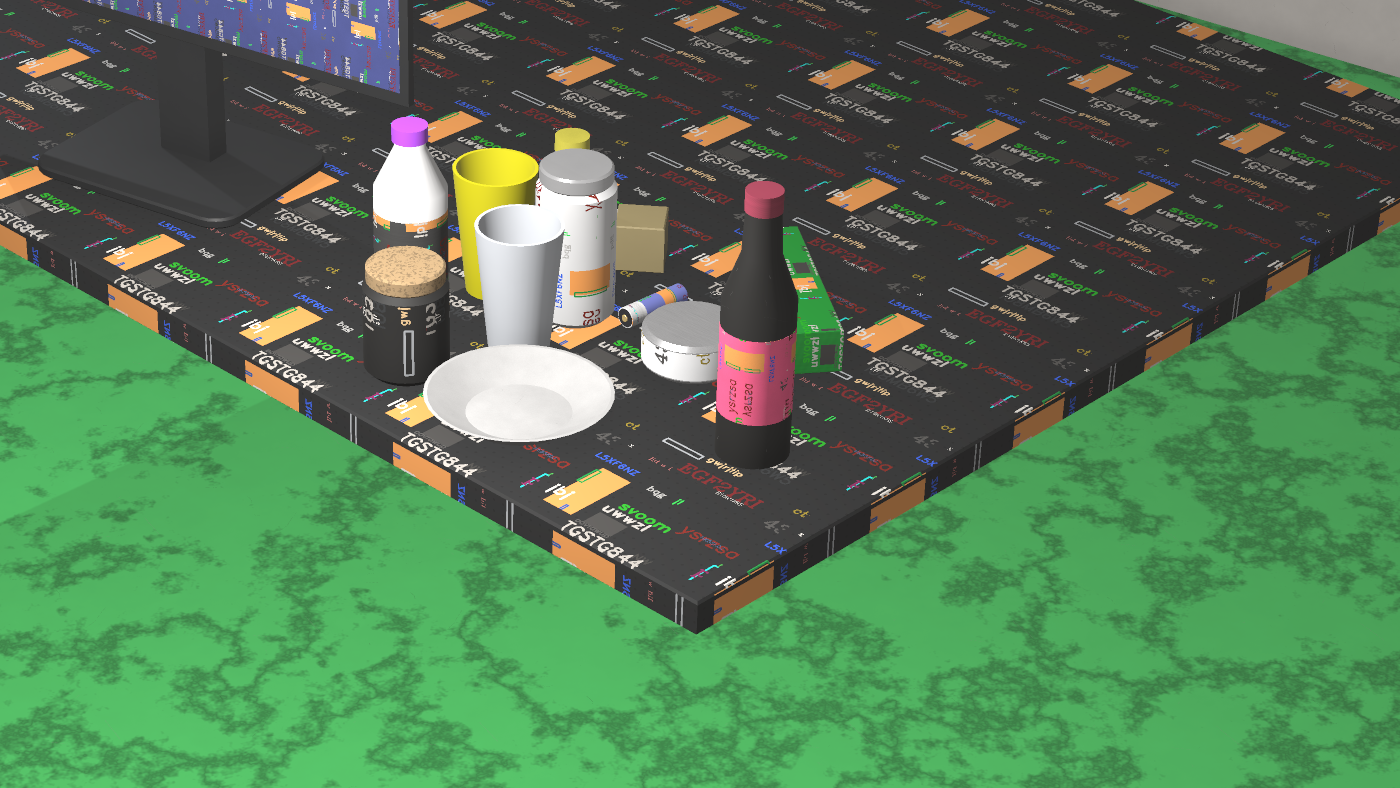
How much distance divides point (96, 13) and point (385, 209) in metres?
0.444

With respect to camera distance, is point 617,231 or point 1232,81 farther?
point 1232,81

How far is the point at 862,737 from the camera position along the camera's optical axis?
137.76 inches

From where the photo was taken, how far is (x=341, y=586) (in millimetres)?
3708

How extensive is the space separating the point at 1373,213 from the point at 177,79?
3.574 feet

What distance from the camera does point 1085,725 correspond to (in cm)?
353.1

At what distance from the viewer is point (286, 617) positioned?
3.652 metres

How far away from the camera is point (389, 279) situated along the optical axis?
8.762 ft

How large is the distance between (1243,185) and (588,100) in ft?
2.042

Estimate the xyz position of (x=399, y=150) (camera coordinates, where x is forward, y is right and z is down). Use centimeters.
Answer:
(271.5, -24.4, -19.8)

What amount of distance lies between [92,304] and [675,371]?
5.523 feet

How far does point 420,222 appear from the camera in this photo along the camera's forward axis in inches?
107.38

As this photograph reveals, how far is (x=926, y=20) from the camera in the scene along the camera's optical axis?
337.5cm

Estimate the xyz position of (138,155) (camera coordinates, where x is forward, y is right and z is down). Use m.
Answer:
(3.036, -0.509, -0.216)

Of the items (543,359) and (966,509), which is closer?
(543,359)

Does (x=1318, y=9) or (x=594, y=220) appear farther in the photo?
(x=1318, y=9)

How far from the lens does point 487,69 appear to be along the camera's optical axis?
324.1 centimetres
